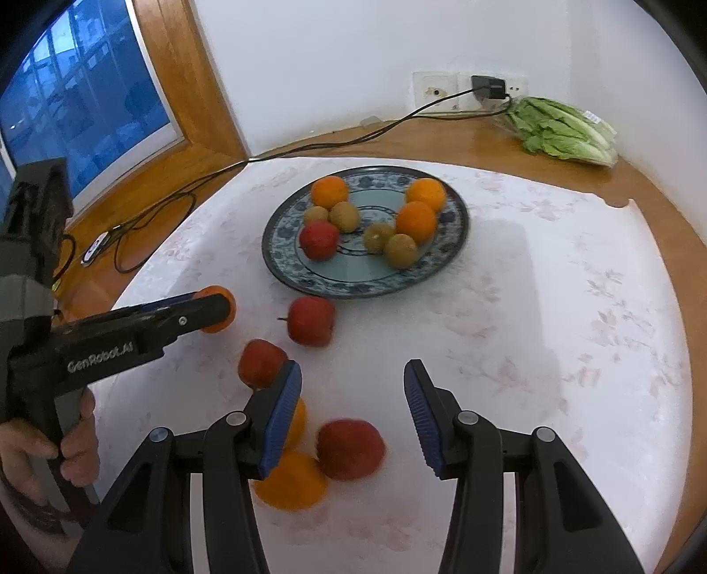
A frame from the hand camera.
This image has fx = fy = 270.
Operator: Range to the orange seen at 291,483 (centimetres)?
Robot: Around 10.3 centimetres.
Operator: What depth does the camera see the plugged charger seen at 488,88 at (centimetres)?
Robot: Around 32.6 centimetres.
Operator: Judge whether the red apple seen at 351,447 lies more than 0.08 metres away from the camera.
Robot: Yep.
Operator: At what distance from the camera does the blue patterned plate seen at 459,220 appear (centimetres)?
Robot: Around 20.2 centimetres.
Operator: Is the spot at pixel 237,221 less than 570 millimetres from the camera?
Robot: Yep.
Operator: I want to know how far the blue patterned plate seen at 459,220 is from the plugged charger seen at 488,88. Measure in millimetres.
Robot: Around 356 millimetres.
